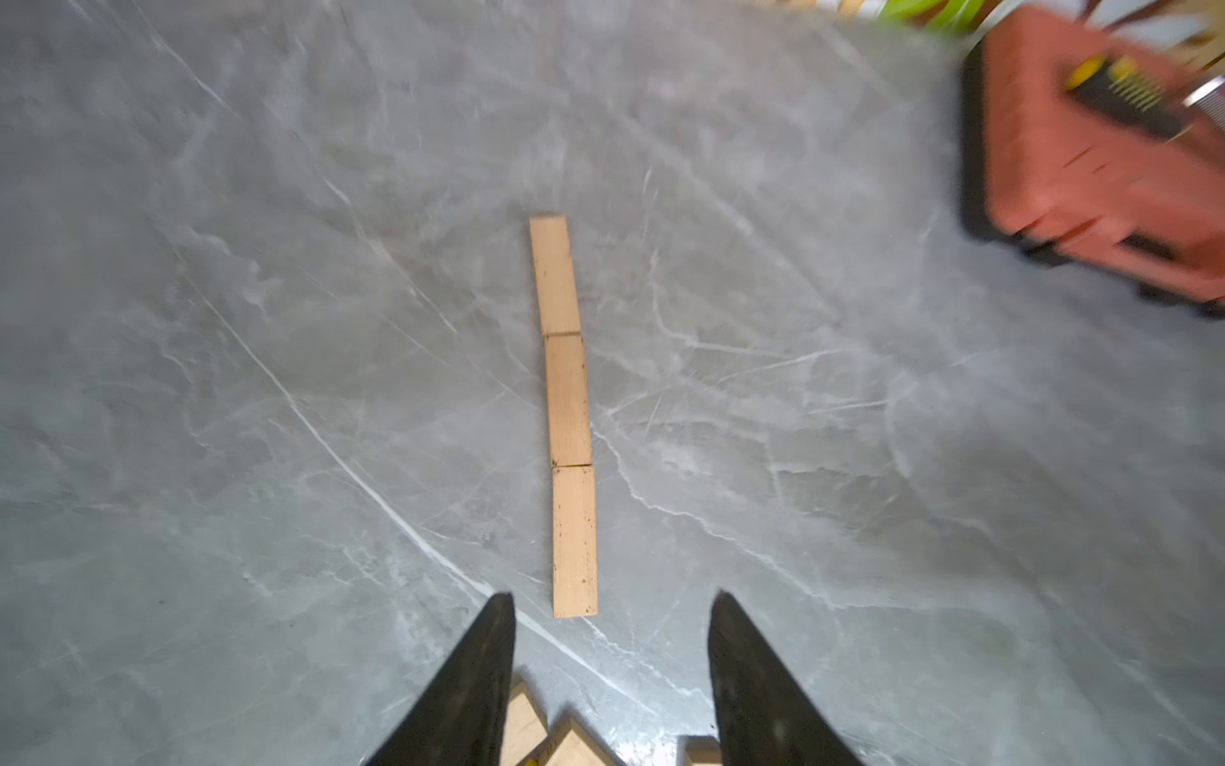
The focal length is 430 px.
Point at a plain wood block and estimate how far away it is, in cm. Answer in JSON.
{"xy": [563, 346], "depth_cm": 26.5}
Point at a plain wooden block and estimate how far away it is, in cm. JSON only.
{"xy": [525, 732], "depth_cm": 22.0}
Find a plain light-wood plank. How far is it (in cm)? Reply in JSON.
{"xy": [576, 583], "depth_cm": 23.8}
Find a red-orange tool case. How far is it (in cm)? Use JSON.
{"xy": [1095, 193], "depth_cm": 31.4}
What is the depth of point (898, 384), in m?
0.318
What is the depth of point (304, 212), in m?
0.271
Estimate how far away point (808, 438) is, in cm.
29.7
